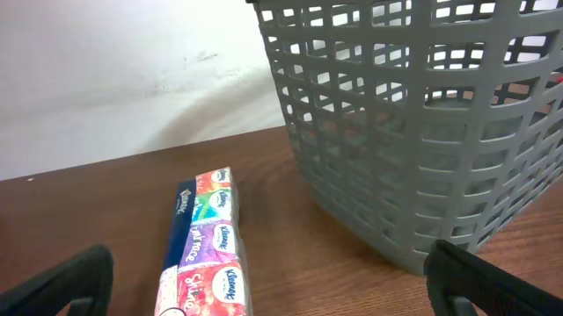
- pixel (134,195) distance from viewpoint (centimeters): 47.1
- pixel (494,254) depth value (centimeters): 28.3
- pixel (117,33) range from camera (centimeters): 50.3
- camera depth of pixel (210,289) (centimeters): 22.7
- pixel (297,272) vs pixel (28,77) nearer camera: pixel (297,272)
